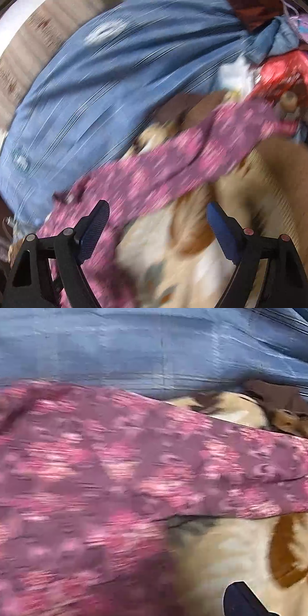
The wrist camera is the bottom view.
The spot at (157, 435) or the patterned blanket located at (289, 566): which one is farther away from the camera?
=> the spot at (157, 435)
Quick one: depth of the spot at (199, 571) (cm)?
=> 22.3 cm
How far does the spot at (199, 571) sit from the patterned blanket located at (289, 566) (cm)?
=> 10.6 cm
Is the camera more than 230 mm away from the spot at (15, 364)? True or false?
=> true
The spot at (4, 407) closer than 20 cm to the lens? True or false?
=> false
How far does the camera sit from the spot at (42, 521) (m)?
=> 0.231 m
